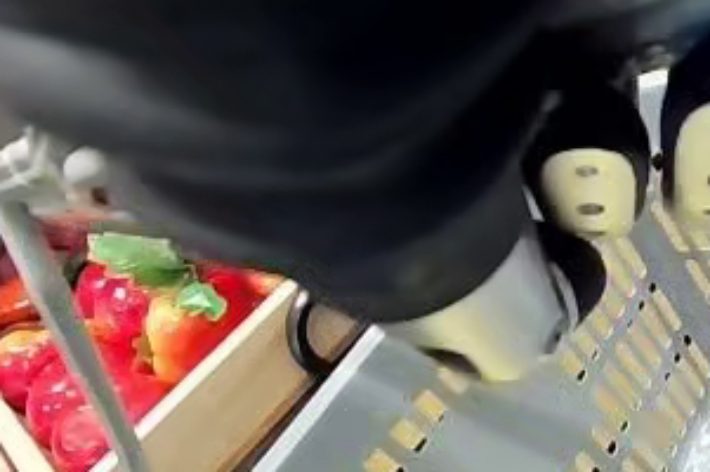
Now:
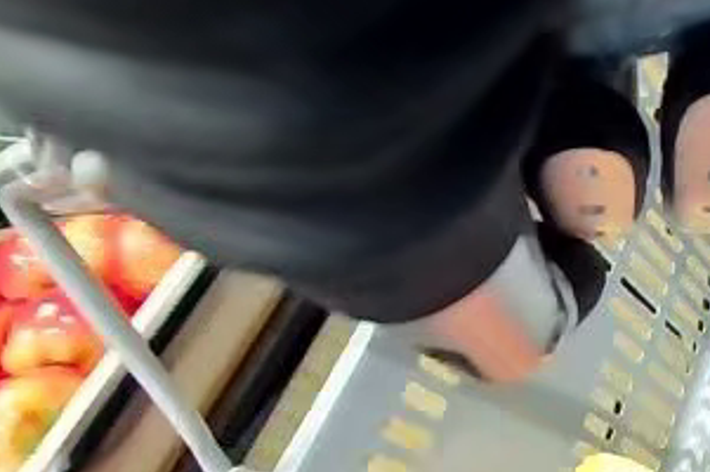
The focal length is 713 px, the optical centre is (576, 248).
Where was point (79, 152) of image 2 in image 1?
on the gripper
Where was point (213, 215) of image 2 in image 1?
on the gripper
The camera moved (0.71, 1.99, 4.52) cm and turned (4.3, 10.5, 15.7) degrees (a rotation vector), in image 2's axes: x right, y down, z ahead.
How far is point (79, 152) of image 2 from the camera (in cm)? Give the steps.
Match in image 1: it moves with the camera, so can't triangulate
Depth by eye ~ 6.5 cm
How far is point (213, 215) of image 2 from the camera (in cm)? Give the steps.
Match in image 1: it moves with the camera, so can't triangulate
Depth by eye ~ 7.6 cm
